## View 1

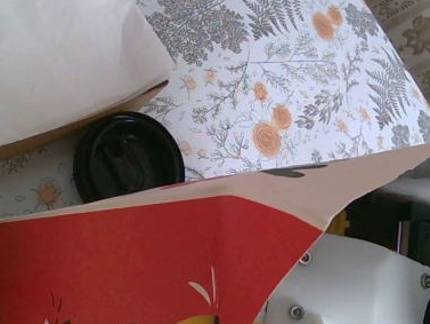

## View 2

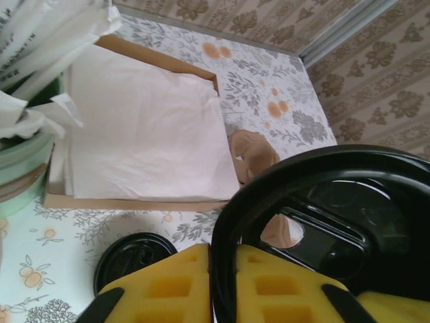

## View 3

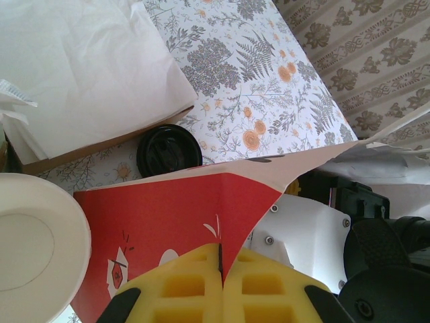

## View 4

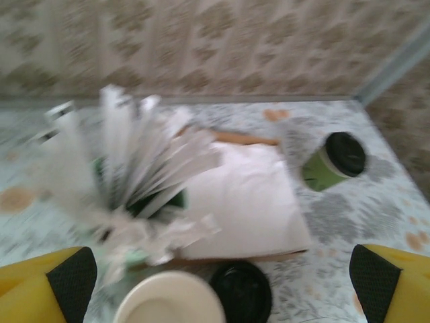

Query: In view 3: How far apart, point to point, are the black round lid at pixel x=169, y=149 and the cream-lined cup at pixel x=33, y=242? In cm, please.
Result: 18.3
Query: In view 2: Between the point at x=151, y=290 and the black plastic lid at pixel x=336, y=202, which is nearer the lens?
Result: point at x=151, y=290
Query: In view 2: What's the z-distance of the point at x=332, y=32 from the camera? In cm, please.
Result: 70.9
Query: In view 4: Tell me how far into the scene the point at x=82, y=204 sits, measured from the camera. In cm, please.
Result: 20.8
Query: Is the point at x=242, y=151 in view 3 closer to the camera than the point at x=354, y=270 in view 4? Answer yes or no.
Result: No
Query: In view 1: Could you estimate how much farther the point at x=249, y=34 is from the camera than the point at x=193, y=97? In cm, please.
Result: 7.3
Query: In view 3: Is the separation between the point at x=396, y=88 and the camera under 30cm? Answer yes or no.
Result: No
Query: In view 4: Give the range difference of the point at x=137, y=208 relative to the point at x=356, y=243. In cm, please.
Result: -20.6
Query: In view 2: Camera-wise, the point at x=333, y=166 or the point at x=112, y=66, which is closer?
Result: point at x=333, y=166
